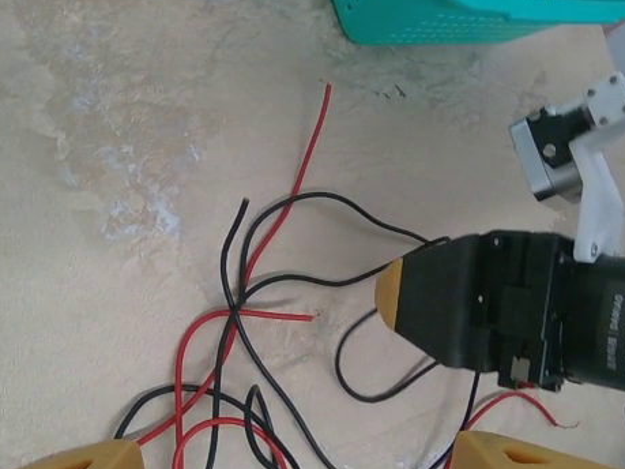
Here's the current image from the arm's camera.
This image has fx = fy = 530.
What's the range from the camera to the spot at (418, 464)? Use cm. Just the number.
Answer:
33.3
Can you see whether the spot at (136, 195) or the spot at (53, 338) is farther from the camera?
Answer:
spot at (136, 195)
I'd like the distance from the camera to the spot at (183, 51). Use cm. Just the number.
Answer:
31.0
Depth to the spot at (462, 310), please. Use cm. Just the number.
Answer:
23.2
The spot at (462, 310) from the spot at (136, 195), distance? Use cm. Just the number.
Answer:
17.0
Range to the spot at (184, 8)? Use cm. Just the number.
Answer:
31.8
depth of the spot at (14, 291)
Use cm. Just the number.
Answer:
23.0
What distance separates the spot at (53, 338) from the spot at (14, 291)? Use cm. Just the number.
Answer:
2.7
